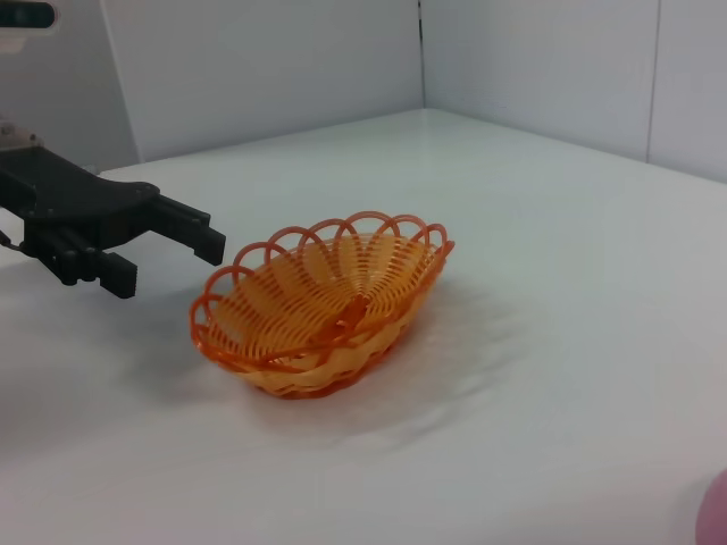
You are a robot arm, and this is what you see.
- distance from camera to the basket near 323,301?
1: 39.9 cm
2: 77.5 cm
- 1: 39.9 cm
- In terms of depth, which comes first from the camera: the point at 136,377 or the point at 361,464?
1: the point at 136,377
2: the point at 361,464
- 2: the point at 361,464
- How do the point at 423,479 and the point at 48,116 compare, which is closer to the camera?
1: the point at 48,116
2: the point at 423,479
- 2: the point at 423,479
